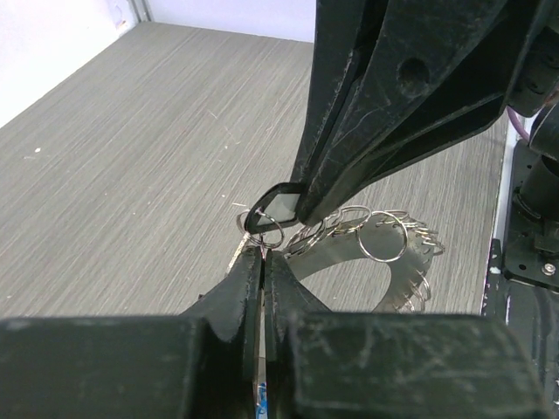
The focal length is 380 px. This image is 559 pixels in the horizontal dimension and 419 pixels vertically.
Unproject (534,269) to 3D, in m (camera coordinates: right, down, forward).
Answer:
(0.236, 0.055, 0.354)

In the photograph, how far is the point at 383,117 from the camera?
0.101 meters

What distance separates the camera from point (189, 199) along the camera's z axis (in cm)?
45.3

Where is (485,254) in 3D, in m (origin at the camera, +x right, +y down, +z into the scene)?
(0.204, 0.045, 0.378)

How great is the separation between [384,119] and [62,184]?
498 mm

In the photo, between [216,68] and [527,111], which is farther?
[216,68]

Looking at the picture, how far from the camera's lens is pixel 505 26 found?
0.289 ft

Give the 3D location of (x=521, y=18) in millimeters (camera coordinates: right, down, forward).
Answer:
(52, -41, 83)

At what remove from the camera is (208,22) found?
75.5 cm

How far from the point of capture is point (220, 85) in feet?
1.994

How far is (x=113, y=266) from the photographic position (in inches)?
15.75

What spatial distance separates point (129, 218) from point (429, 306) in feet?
1.107

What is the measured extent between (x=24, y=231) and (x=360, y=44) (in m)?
0.479

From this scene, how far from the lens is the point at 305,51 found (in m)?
0.654

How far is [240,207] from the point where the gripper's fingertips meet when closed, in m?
0.293

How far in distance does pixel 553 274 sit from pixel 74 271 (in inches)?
18.66

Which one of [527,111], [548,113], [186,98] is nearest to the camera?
[527,111]

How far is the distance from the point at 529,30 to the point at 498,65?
0.020 metres

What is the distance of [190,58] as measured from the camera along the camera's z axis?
26.40 inches

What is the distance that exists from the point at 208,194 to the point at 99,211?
13.5 cm

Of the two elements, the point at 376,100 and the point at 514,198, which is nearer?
the point at 376,100

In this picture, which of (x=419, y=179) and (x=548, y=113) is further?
(x=419, y=179)

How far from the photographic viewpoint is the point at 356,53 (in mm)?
101

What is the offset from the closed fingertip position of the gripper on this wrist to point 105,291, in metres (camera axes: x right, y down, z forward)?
(-0.172, 0.065, 0.232)

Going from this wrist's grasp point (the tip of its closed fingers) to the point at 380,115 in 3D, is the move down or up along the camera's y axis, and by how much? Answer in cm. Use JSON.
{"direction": "up", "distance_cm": 4.4}

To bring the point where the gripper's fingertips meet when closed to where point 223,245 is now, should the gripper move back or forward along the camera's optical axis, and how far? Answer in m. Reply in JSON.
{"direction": "forward", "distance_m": 0.257}

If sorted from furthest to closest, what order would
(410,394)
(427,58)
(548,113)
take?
1. (548,113)
2. (427,58)
3. (410,394)
